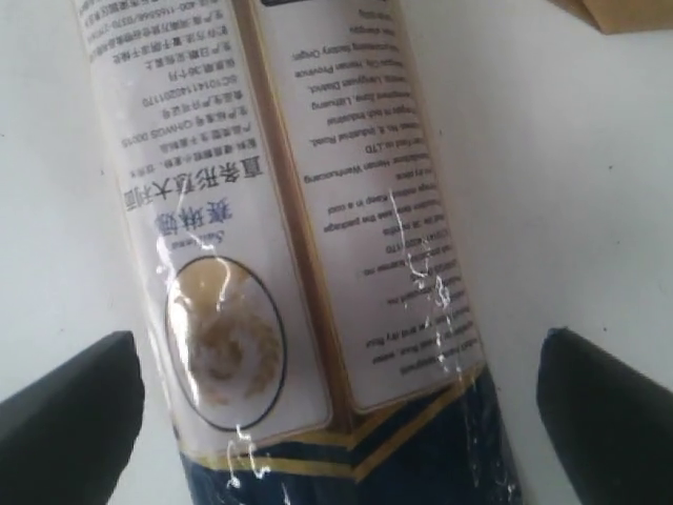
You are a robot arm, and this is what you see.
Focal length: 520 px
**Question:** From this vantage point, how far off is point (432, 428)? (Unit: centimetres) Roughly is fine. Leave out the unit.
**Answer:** 14

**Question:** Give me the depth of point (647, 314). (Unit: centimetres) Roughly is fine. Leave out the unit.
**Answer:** 17

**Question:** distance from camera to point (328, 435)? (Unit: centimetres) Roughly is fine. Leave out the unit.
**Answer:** 13

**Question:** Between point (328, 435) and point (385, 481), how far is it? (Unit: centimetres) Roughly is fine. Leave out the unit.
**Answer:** 2

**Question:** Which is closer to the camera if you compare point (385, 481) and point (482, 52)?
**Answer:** point (385, 481)

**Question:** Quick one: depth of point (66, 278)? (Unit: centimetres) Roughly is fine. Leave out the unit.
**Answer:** 15

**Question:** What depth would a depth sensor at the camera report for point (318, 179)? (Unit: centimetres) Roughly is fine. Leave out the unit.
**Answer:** 14

